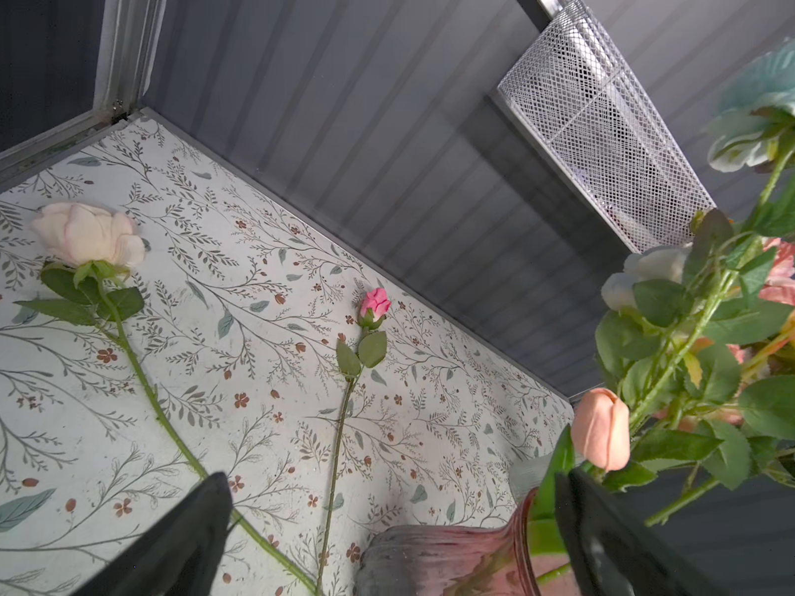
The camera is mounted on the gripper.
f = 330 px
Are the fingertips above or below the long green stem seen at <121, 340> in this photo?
Below.

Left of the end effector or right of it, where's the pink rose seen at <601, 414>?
Right.

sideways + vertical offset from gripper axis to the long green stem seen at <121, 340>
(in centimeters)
26.2 centimetres to the left and 9.1 centimetres down.

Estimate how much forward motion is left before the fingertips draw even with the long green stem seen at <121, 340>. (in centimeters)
21.5 centimetres.

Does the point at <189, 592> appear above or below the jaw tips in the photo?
Below.

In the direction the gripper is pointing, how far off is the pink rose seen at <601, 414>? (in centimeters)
9.2 centimetres.

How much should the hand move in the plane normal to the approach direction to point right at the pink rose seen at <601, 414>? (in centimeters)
13.0 centimetres to the right and 6.6 centimetres down.

